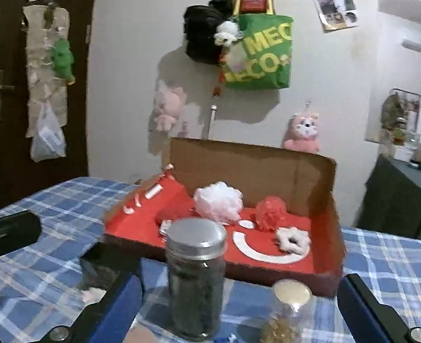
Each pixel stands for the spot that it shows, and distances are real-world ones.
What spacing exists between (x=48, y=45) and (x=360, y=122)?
5.802 feet

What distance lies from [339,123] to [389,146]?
29.6 cm

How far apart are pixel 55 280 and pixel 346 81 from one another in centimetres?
143.5

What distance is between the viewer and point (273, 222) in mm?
497

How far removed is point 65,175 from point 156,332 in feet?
5.459

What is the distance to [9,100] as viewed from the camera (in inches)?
44.65

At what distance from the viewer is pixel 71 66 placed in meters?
1.538

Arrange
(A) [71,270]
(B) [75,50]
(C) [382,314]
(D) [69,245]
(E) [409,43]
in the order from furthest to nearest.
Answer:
(B) [75,50], (E) [409,43], (D) [69,245], (A) [71,270], (C) [382,314]

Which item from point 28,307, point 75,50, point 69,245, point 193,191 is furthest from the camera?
point 75,50

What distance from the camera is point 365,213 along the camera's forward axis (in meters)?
1.290

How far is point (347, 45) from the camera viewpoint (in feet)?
3.925

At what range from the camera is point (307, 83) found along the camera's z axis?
1.318 m

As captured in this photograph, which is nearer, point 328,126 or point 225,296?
point 225,296

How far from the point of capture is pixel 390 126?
1222 millimetres

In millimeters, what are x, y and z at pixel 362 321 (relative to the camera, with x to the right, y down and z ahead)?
(51, 50, 73)

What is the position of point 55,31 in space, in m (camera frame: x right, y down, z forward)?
(-0.926, -0.837, 1.293)

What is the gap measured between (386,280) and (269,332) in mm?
245

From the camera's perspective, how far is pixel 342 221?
1.434m

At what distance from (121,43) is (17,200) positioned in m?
1.124

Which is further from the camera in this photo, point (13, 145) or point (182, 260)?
point (13, 145)

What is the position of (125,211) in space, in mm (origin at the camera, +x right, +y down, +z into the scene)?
(-149, 67, 467)

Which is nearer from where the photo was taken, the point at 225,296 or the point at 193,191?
the point at 225,296

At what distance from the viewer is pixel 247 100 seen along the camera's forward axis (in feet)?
4.729
